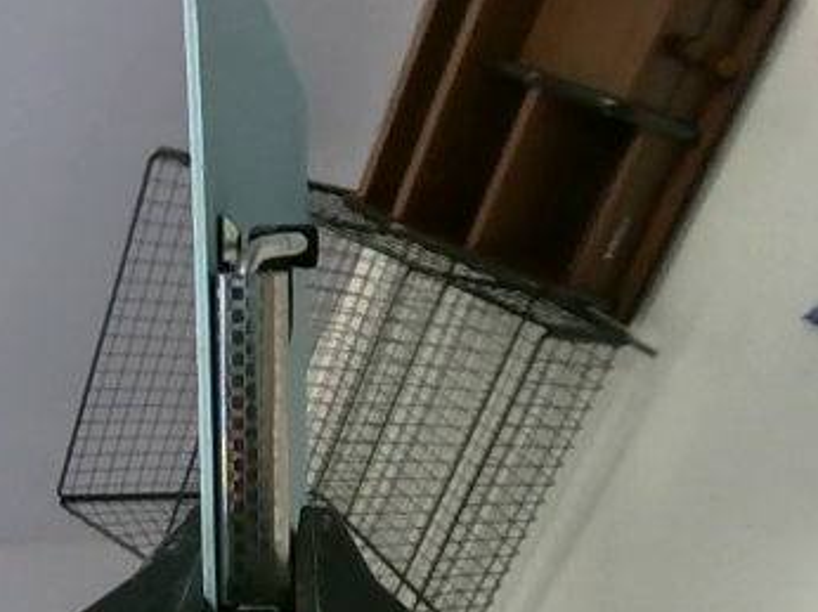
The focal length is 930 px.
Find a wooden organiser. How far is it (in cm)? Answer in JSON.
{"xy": [589, 50], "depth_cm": 48.9}
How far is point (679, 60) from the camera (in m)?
0.48
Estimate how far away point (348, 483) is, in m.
0.76
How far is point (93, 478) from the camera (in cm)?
70.5
